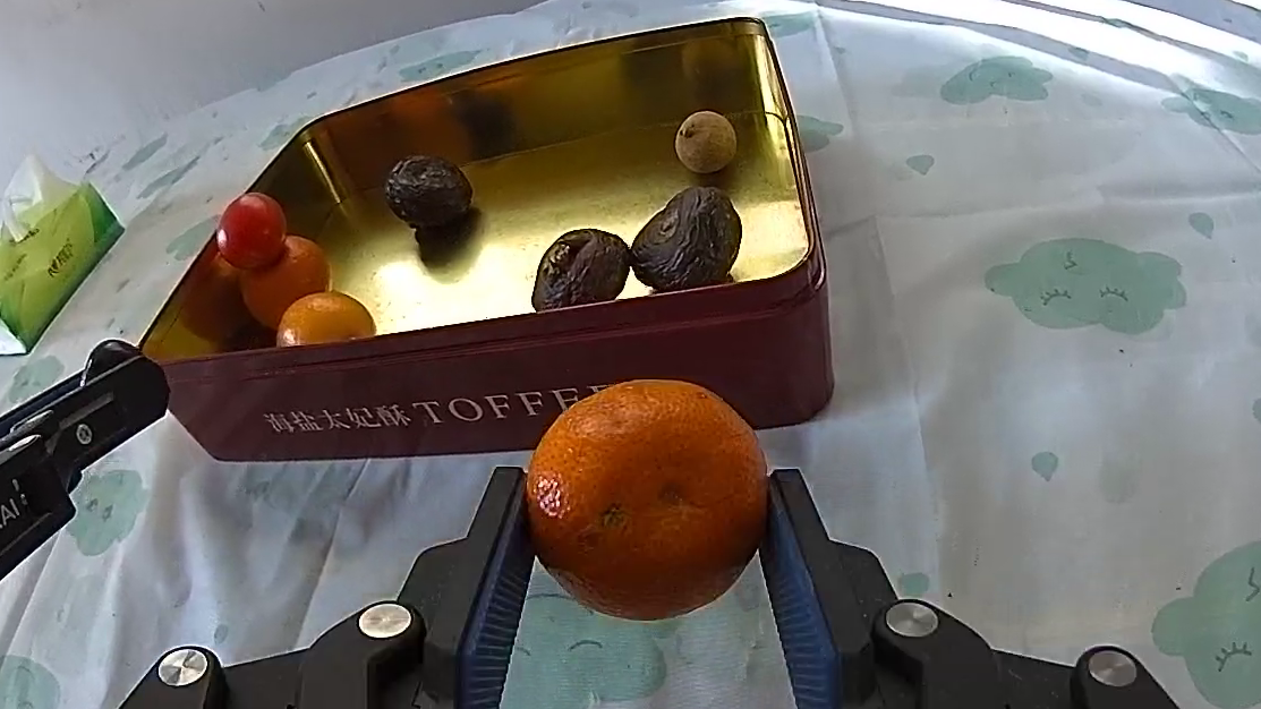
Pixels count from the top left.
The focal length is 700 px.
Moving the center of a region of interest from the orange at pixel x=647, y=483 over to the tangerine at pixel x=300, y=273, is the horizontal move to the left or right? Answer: left
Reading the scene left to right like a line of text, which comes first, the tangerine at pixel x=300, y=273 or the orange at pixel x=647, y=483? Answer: the tangerine
